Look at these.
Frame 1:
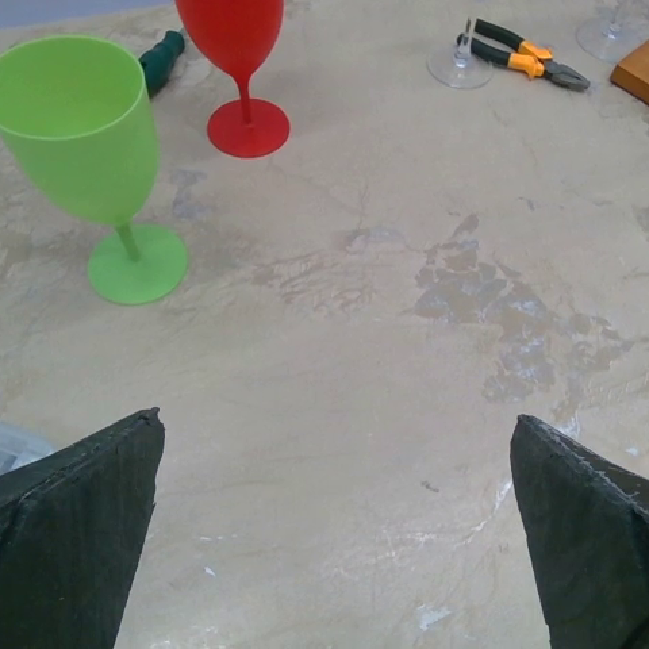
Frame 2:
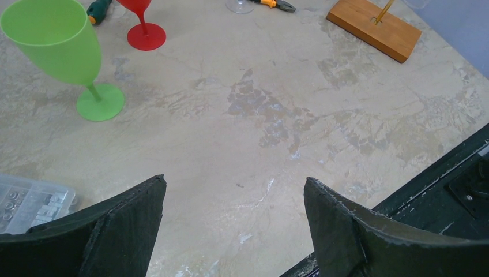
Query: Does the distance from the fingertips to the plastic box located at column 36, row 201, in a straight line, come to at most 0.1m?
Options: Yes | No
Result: No
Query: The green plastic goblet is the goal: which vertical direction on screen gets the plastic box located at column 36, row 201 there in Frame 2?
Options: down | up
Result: up
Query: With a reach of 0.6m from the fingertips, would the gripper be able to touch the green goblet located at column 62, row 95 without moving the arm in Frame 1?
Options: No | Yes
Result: Yes
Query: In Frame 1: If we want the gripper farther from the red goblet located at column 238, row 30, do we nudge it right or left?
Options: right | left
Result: right
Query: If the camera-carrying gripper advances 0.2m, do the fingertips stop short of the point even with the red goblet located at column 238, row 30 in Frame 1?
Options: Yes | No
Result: Yes
